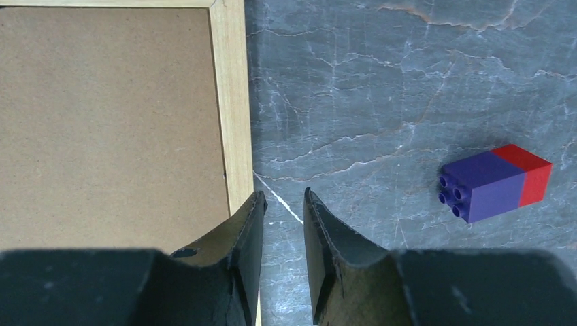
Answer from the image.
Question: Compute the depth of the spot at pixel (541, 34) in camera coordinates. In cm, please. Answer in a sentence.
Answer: Looking through the camera, the spot at pixel (541, 34) is about 18.1 centimetres away.

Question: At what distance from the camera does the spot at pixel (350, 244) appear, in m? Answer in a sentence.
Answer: Measured from the camera, the spot at pixel (350, 244) is 0.079 metres away.

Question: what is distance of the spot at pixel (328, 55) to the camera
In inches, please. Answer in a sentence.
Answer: Along the camera's viewing axis, the spot at pixel (328, 55) is 6.4 inches out.

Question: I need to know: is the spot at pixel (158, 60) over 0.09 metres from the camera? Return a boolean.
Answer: True

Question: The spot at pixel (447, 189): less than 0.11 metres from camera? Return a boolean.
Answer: False

